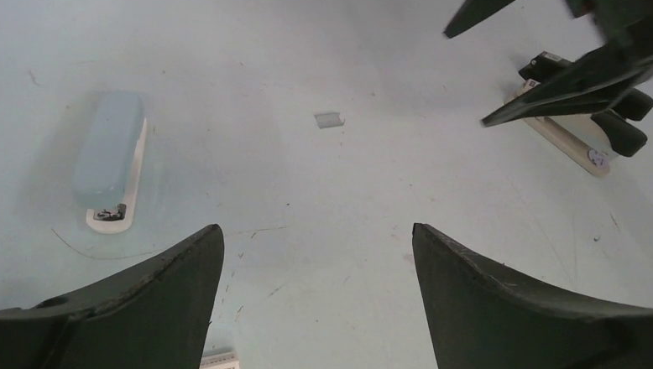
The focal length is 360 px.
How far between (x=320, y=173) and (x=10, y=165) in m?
0.239

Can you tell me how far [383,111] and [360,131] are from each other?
0.141 ft

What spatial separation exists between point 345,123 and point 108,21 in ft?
0.830

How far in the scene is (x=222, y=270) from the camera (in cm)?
26.9

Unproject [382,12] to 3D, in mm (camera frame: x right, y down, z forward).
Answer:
(75, -231, 488)

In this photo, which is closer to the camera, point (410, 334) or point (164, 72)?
point (410, 334)

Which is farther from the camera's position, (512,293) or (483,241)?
(483,241)

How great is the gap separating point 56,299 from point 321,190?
256 millimetres

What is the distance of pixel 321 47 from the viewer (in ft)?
1.377

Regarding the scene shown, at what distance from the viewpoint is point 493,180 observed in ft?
1.300

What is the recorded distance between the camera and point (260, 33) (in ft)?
1.319

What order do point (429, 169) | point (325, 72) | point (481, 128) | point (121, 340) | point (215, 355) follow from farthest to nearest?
point (481, 128) > point (325, 72) > point (429, 169) > point (215, 355) > point (121, 340)

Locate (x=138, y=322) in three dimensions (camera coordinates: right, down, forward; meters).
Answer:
(-0.042, 0.031, 0.079)

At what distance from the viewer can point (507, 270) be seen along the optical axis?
0.097m

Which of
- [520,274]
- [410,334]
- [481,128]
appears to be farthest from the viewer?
[481,128]

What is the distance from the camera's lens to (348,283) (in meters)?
0.292

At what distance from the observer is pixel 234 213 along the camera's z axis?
29.3 centimetres

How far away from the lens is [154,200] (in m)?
0.279

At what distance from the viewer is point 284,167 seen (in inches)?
12.88

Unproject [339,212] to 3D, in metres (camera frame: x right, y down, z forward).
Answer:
(0.011, 0.025, 0.321)

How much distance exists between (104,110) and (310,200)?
17.4cm

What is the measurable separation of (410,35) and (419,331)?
372 millimetres

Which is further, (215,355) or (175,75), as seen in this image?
(175,75)
